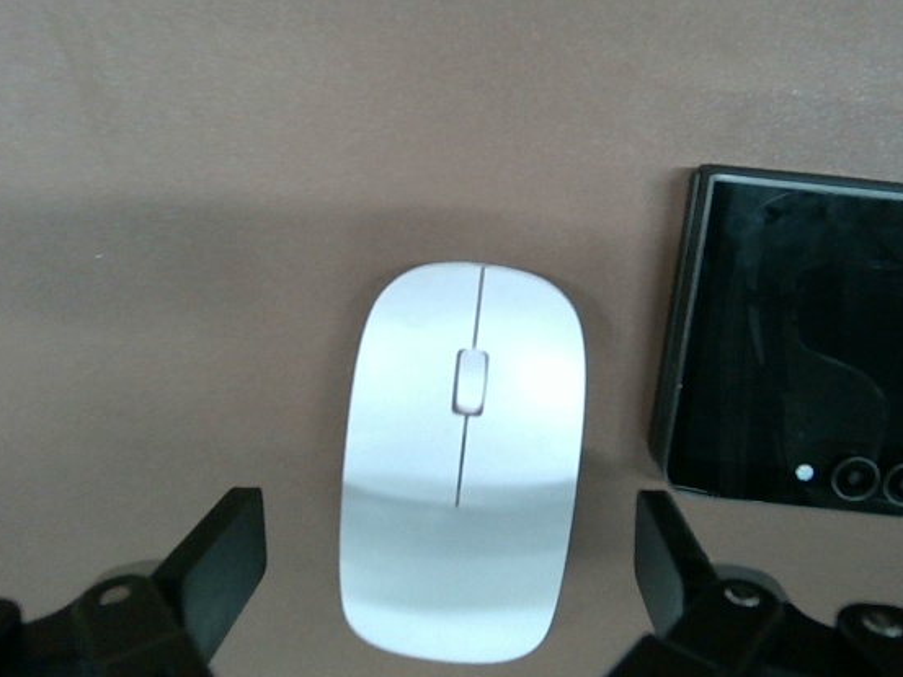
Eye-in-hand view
To crop this photo so the black phone seen at x=828, y=341 stays in but the white oval mouse seen at x=462, y=482 is cut off, which side should I trim from, left or right?
left
Sweeping your gaze from the left side of the picture, which of the black phone seen at x=828, y=341 or the white oval mouse seen at x=462, y=482 would you notice later?
the black phone
Going from the top of the image toward the bottom, which do you get to later: the white oval mouse seen at x=462, y=482 or the black phone seen at x=828, y=341?
the white oval mouse
